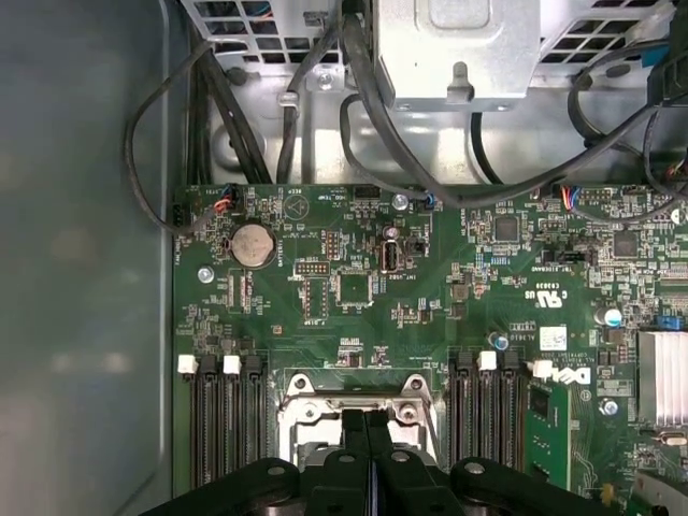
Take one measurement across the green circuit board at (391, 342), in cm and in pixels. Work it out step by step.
Actual size ≈ 22.5 cm
Edges: (173, 335), (636, 350)
Apparent size = √((636 − 173)² + (350 − 335)²) = 463 px
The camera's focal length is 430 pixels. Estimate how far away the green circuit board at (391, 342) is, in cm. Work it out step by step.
Distance from the camera = focal length × actual size ÷ apparent size = 430 × 22.5 ÷ 463 = 20.9 cm
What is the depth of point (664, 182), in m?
0.20
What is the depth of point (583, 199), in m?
0.21
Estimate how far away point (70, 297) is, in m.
0.14
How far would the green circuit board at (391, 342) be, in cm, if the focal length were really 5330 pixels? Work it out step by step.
Distance from the camera = focal length × actual size ÷ apparent size = 5330 × 22.5 ÷ 463 = 259.0 cm
